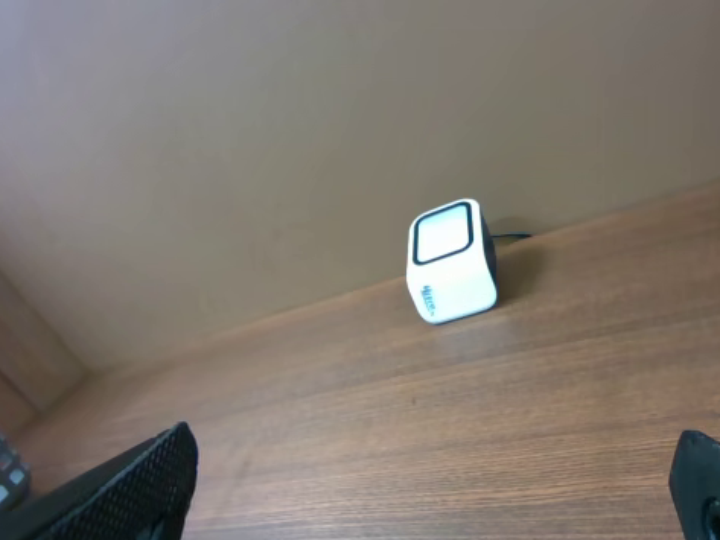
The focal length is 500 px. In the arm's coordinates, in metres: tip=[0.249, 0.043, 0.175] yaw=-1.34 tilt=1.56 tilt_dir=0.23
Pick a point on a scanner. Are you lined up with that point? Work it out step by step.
Scanner: pixel (451, 262)
Going straight down, the gripper lands: below the picture
Error right in the picture ≈ -0.039 m
Error up in the picture ≈ 0.394 m
Picture right, in the arm's axes = (cos(yaw), sin(yaw)) = (cos(-1.34), sin(-1.34)) = (0.229, -0.973)
Picture up, in the arm's axes = (-sin(yaw), cos(yaw)) = (0.973, 0.229)
Move = error right × picture right + error up × picture up = -0.039 × (0.229, -0.973) + 0.394 × (0.973, 0.229) = (0.374, 0.128) m
Target = tip + move = (0.249, 0.043) + (0.374, 0.128) = (0.623, 0.171) m
Distance to move = √(0.374² + 0.128²) = 0.395 m
Lined up (within 0.02 m)? 0.395 ≥ 0.02, so no
